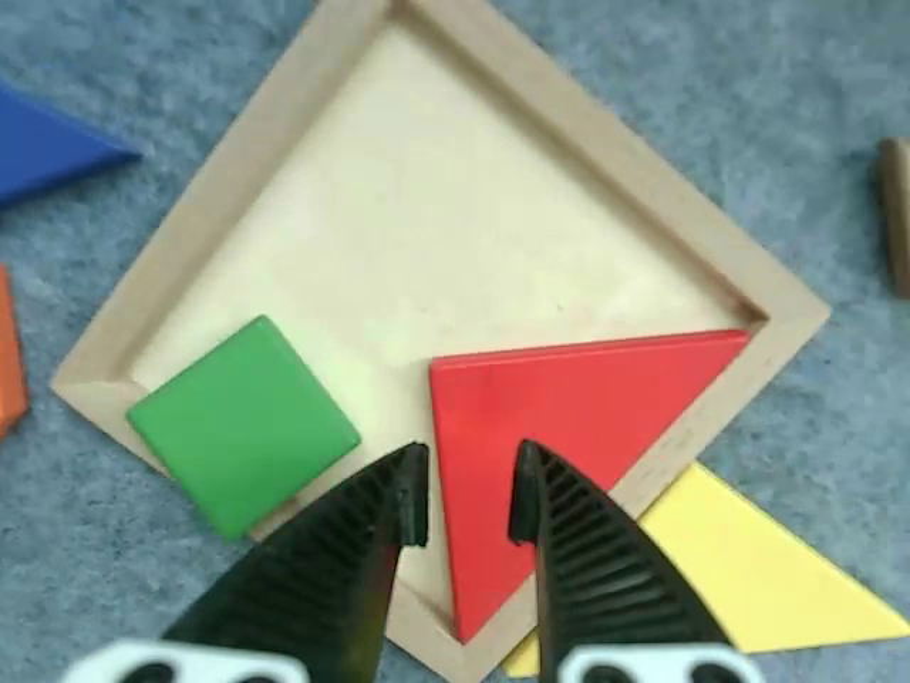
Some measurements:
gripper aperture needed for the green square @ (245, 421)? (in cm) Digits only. 3.7
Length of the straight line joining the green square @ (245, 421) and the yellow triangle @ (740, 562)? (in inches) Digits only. 4.5
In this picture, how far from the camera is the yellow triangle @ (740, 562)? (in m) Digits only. 0.145
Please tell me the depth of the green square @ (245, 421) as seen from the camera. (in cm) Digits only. 13.7
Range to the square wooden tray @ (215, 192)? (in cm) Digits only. 13.4
